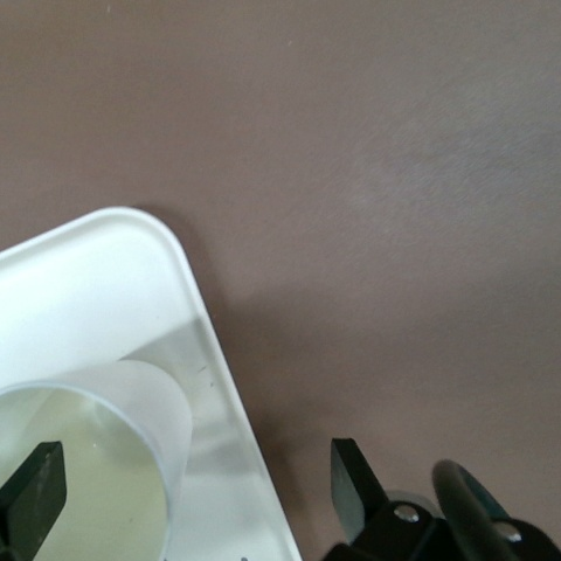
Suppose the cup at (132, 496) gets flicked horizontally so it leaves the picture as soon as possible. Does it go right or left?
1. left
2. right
1. left

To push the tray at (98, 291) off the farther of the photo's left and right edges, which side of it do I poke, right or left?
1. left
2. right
1. left

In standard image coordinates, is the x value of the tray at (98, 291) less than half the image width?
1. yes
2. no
1. yes

